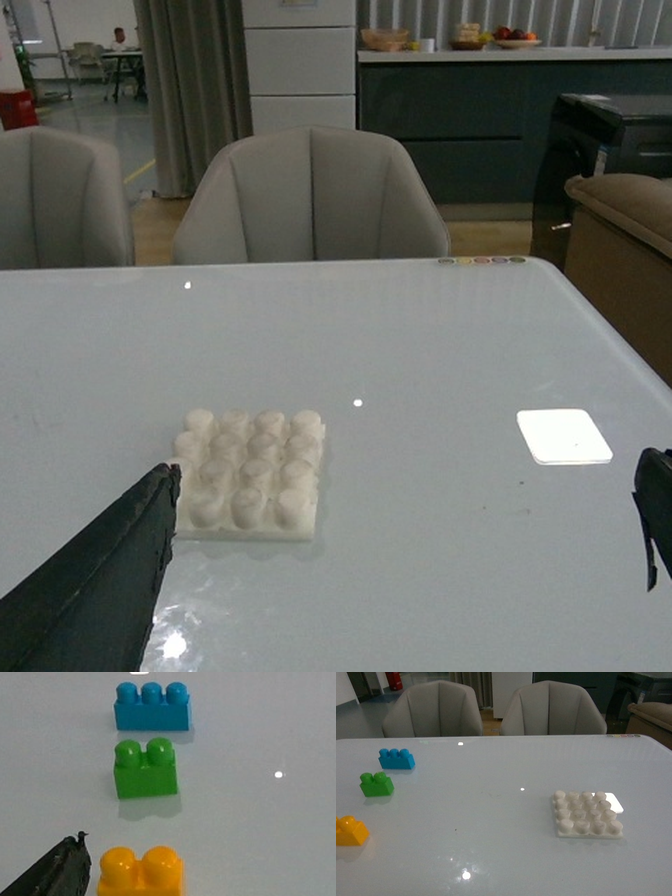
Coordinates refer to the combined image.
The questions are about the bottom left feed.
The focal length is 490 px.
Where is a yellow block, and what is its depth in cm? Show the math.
Position in the image: (142, 885)
Endpoints: (97, 886), (183, 884)
Size in pixels = √((183 − 97)² + (886 − 884)²) = 86 px
True size ≈ 6.5 cm
Depth = focal length × true size ÷ size in pixels = 490 × 6.5 ÷ 86 = 37.0 cm
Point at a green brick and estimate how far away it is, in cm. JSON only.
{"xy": [144, 768], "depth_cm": 49.9}
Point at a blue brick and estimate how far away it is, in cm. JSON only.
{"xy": [152, 705], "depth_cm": 62.1}
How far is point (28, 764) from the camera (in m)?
0.586
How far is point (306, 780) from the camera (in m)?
0.549
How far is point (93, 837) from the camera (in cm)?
47.2
